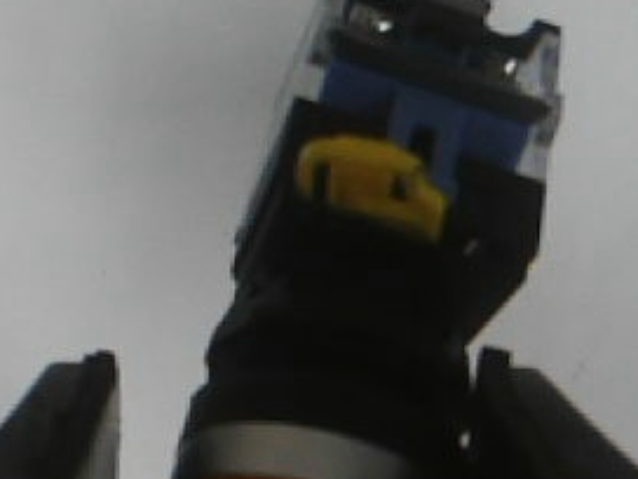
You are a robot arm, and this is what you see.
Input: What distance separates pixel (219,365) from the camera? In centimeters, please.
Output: 11.9 cm, roughly.
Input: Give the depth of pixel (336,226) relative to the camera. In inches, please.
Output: 4.7 in or so.
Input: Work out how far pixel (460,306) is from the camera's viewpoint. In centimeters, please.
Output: I'd say 12.5 cm.
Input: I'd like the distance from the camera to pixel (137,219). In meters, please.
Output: Approximately 0.233 m.
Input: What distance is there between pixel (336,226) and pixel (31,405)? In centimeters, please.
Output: Looks like 3.5 cm.
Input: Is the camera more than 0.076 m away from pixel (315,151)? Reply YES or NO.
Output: YES
